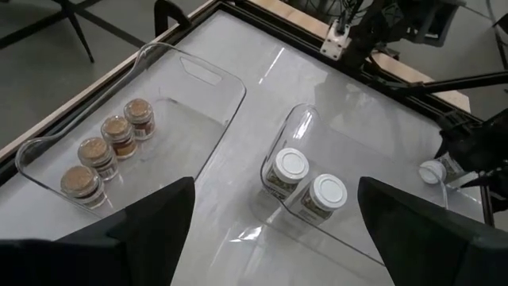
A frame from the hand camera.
Prompt: Let me know whether the cork-lidded spice jar at (117, 129) exceeds 8 cm in width.
Response: No.

Prompt: How broad is the white-lidded spice jar at (288, 171)?
Response: 4.0 cm, roughly.

Prompt: What is the real-world size of the cork-lidded spice jar at (117, 129) at its longest?
Response: I make the cork-lidded spice jar at (117, 129) about 6.5 cm.

